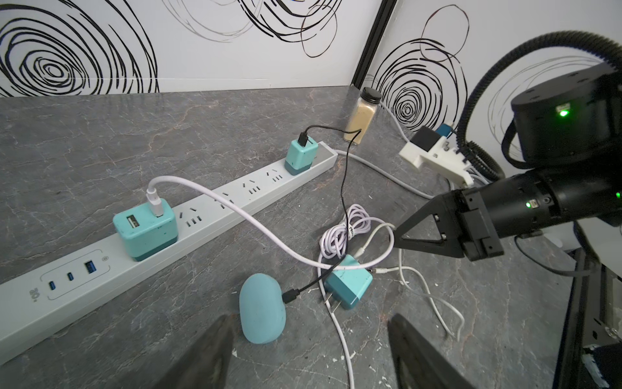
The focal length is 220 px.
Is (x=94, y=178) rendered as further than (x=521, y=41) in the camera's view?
No

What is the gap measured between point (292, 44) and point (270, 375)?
2.112ft

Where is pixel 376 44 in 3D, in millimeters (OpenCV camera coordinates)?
(215, -458, 696)

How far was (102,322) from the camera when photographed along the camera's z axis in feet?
0.634

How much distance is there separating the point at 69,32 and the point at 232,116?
0.865 ft

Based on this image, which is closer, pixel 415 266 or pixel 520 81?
pixel 415 266

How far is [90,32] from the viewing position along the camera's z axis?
36.1 cm

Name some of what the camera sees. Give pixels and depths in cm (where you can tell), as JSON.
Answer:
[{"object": "blue oval case", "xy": [263, 308], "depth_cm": 20.3}, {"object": "black cable", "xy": [342, 188]}, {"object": "loose teal charger", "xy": [350, 286], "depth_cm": 24.6}, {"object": "power strip", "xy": [201, 222], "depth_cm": 24.5}]

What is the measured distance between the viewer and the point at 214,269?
0.813 feet

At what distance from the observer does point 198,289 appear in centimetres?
23.0

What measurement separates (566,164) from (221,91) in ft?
1.825

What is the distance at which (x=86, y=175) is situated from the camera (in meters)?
0.277

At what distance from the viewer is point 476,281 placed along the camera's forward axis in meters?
0.342

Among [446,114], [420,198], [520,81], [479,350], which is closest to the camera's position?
[479,350]

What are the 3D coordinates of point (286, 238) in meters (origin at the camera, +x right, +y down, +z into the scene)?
(-0.031, 0.053, 0.299)

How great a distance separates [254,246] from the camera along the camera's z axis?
0.278 metres

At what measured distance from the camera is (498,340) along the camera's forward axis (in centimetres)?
28.8

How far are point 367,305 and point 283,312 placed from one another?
115 millimetres
